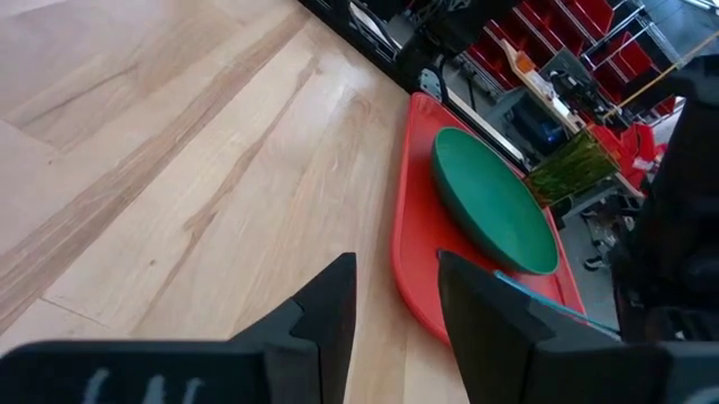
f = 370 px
**Question:** Depth of the spot at pixel [619, 126] from the viewer in meters? Use a full sentence.
**Answer:** In this image, the depth of the spot at pixel [619, 126] is roughly 2.735 metres.

**Question:** I'm trying to figure out how much farther back the spot at pixel [573, 38] is than the spot at pixel [251, 127]. Any idea in meters? Use a full sentence.
**Answer:** The difference in camera distance, the spot at pixel [573, 38] minus the spot at pixel [251, 127], is 3.207 metres.

**Question:** Identify whichever of the spot at pixel [43, 94] and the spot at pixel [78, 263] lies farther from the camera. Use a full sentence.
**Answer:** In this photo, of the spot at pixel [43, 94] and the spot at pixel [78, 263], the more distant one is the spot at pixel [43, 94].

